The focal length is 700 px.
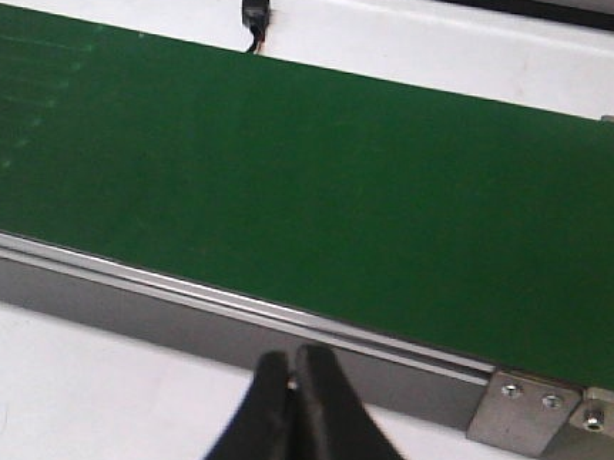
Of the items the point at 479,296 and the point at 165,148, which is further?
the point at 165,148

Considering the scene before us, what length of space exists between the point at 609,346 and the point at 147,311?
20.0 cm

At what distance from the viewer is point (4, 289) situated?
0.37 meters

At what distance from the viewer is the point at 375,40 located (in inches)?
19.85

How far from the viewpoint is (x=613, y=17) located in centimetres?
51.0

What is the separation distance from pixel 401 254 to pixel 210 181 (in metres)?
0.10

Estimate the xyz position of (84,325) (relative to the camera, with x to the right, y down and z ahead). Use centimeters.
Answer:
(-11.7, 5.0, 36.9)

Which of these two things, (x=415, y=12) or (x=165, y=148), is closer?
(x=165, y=148)

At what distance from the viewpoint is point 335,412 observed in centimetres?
9.1

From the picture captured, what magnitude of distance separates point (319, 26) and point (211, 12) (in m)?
0.08

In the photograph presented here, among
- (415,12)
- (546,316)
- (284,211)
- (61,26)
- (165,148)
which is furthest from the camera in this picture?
(415,12)

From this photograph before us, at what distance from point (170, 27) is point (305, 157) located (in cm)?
22.8

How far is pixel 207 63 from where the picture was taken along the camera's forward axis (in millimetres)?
382

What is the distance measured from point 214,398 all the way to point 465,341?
0.13m

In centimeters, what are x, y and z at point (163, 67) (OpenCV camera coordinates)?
(-7.9, -8.9, 38.0)

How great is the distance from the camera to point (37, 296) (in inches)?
14.11

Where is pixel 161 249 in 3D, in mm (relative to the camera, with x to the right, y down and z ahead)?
(-65, 9, 311)

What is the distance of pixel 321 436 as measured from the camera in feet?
0.28

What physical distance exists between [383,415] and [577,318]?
103 millimetres

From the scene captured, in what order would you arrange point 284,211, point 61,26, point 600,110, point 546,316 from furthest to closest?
point 600,110
point 61,26
point 284,211
point 546,316

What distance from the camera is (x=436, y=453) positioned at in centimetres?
32.9

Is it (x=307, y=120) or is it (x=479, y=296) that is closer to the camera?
(x=479, y=296)

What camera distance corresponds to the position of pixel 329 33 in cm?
50.8
